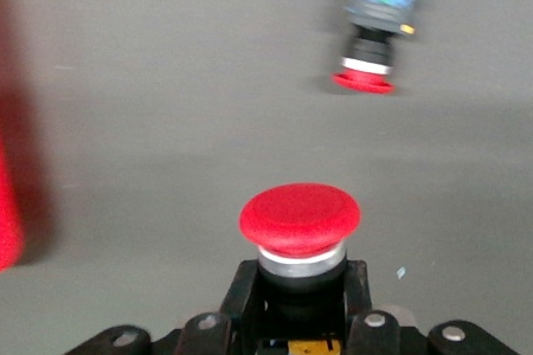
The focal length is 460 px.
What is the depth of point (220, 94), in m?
0.306
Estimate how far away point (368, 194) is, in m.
0.328
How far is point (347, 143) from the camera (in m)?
0.316
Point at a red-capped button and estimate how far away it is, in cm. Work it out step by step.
Position in the image: (296, 220)
Endpoints: (241, 220), (359, 220)
Size in the image = 359 − 241 = 118 px
True size ≈ 3.6 cm
Distance = focal length × true size / size in the image = 460 × 3.6 / 118 = 14.0 cm
